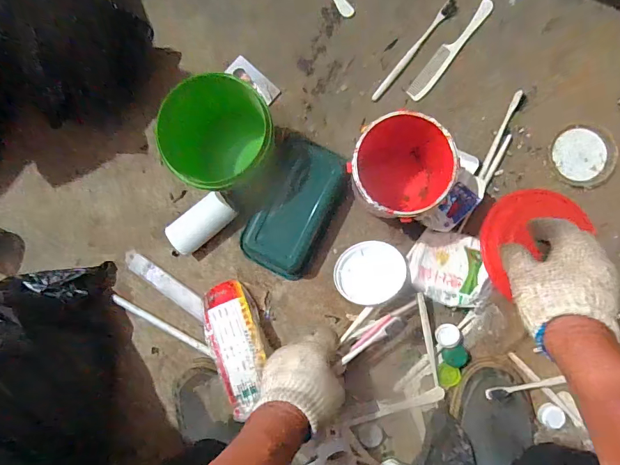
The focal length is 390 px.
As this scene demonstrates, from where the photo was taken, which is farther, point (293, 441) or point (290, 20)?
point (290, 20)

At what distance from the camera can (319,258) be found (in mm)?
549

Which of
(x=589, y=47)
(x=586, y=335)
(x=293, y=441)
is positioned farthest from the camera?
(x=589, y=47)

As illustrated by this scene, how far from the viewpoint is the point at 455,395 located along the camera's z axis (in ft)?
1.719

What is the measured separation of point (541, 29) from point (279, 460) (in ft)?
2.009

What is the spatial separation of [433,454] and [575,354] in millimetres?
263

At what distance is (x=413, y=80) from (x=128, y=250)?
18.33 inches

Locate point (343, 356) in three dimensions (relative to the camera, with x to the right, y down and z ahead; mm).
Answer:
(42, 155, 490)

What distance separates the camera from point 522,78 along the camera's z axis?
536 mm

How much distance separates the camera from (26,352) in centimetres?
42.7

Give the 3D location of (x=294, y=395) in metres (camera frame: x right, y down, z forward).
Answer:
(-0.017, 0.175, 0.423)

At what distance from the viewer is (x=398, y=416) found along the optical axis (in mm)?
535

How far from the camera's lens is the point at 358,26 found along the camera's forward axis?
543 millimetres

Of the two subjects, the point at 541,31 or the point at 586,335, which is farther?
the point at 541,31

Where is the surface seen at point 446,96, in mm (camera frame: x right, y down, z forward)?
(188, -187, 539)

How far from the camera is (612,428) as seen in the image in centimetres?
27.0

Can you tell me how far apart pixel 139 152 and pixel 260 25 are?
0.246m

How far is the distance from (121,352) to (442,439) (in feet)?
1.441

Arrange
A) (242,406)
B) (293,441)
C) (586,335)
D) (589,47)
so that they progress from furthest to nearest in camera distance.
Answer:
1. (589,47)
2. (242,406)
3. (293,441)
4. (586,335)

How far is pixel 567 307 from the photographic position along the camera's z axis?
332 mm

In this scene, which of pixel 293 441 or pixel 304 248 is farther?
pixel 304 248

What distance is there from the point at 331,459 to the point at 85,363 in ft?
1.125

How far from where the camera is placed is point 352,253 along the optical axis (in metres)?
0.544
